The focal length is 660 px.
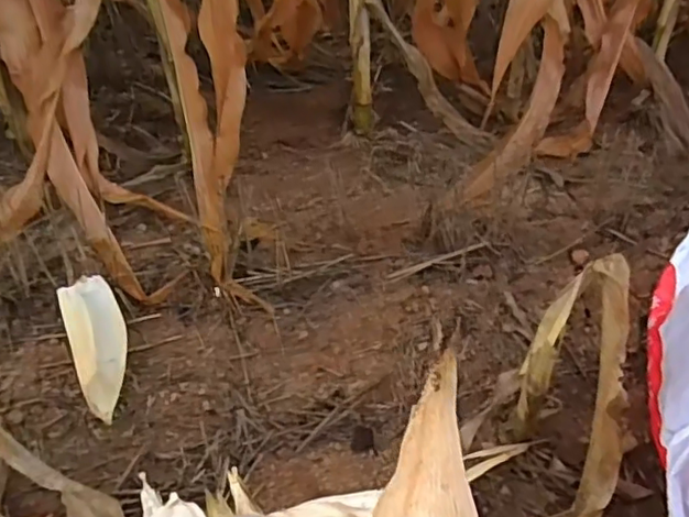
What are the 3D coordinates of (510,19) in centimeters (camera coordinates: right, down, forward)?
(27.4, -39.6, 109.0)

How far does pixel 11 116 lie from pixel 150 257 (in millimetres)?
364

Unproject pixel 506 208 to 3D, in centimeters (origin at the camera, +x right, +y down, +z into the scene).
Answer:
(25.8, -7.9, 104.5)

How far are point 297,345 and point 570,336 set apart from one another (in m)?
0.391

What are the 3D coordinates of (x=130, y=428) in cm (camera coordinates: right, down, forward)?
(-28.2, 22.4, 86.6)

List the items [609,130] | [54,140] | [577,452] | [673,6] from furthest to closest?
[609,130]
[673,6]
[54,140]
[577,452]

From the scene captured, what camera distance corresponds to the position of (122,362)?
2.908ft

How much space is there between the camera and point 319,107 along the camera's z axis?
1352 mm

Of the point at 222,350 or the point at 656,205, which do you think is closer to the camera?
the point at 222,350

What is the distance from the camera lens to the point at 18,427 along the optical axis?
33.79 inches

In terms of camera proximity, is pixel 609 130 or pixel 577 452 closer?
pixel 577 452

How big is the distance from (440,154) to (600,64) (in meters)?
0.353

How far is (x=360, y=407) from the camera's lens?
85.7cm

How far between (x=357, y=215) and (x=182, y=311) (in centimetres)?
32.3

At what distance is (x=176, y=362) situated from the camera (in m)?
0.924

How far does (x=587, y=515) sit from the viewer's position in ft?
2.462

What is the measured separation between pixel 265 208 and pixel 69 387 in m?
0.435

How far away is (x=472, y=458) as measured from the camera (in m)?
0.786

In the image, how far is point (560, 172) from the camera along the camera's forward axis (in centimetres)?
121.9

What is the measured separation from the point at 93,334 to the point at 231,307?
19.6 centimetres

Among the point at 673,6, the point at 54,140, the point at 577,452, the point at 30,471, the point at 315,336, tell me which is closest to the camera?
the point at 30,471

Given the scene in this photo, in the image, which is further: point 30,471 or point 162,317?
point 162,317

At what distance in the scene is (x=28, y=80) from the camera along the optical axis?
1024mm
